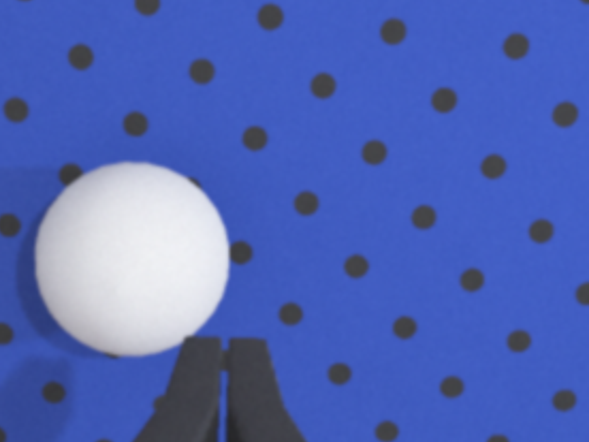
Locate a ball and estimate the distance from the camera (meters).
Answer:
(131, 259), 0.258 meters

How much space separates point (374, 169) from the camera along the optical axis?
311mm

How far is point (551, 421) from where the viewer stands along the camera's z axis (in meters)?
0.337

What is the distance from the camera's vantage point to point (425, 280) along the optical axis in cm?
32.2

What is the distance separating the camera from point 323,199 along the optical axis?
1.027ft
